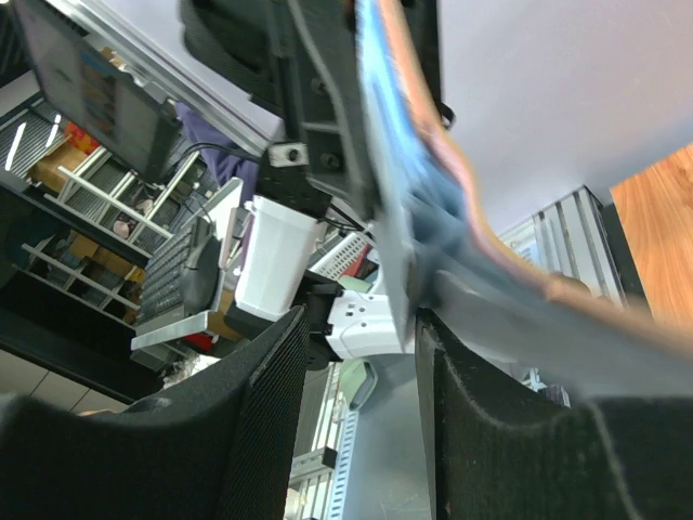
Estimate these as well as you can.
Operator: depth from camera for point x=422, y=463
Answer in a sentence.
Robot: From the lens, point x=422, y=463 is about 0.612 m away.
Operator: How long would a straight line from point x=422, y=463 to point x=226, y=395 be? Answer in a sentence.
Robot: The direct distance between point x=422, y=463 and point x=226, y=395 works out to 0.599 m.
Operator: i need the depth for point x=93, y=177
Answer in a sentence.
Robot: The camera is separated from point x=93, y=177 by 4.137 m.
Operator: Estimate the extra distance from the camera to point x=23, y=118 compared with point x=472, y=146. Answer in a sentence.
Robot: With point x=472, y=146 set to zero depth, point x=23, y=118 sits at 3.390 m.
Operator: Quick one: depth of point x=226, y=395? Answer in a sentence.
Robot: The camera is separated from point x=226, y=395 by 0.080 m.
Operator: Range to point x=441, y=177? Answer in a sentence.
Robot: Point x=441, y=177 lies at roughly 0.097 m from the camera.
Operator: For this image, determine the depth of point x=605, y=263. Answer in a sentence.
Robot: The depth at point x=605, y=263 is 0.557 m.
